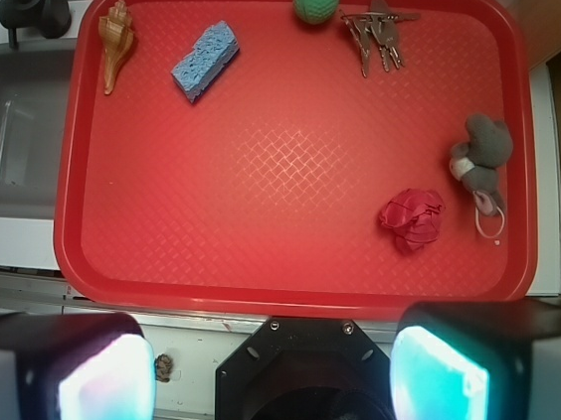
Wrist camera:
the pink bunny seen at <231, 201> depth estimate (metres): No pink bunny in this image
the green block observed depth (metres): Not in this picture
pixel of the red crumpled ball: <412, 218>
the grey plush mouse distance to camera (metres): 0.25
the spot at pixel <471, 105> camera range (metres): 0.30
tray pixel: <257, 170>
